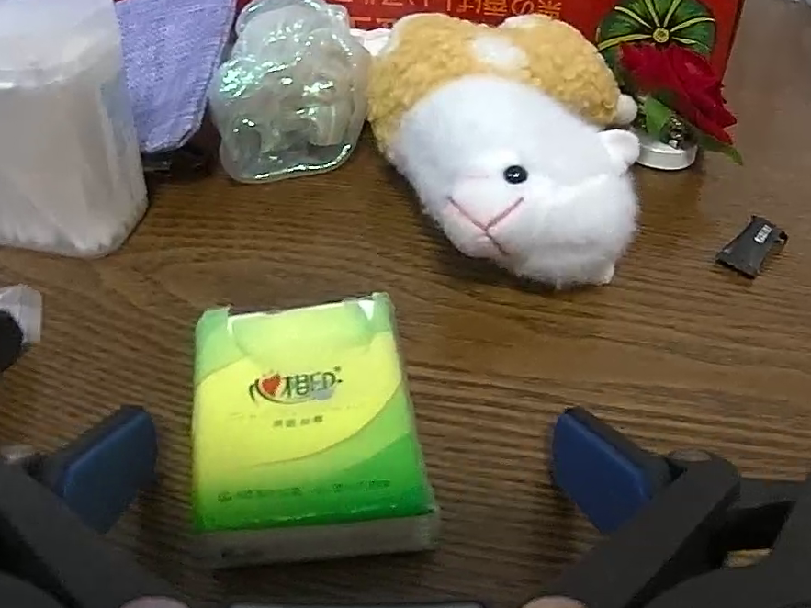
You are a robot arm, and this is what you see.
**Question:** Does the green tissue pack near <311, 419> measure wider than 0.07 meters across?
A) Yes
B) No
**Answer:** B

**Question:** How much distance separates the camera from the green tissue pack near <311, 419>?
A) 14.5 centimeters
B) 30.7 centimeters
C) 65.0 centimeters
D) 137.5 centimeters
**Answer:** A

